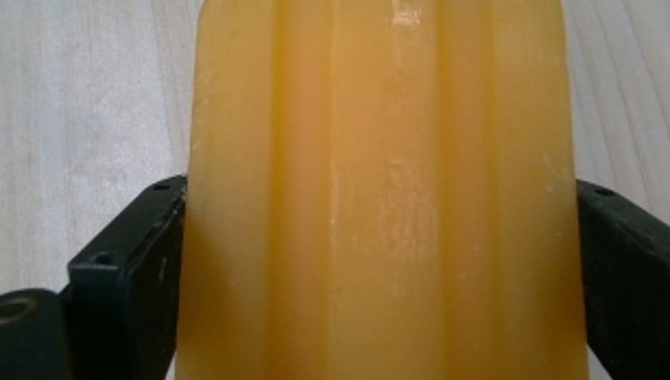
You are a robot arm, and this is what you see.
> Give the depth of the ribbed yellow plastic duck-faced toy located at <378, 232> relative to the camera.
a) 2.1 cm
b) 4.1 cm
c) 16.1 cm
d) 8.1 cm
d) 8.1 cm
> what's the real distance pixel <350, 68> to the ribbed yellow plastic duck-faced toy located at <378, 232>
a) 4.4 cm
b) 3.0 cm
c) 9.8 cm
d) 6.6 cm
b) 3.0 cm
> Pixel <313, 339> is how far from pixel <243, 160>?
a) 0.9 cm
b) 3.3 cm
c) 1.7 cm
b) 3.3 cm
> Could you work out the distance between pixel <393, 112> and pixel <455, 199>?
1.9 cm
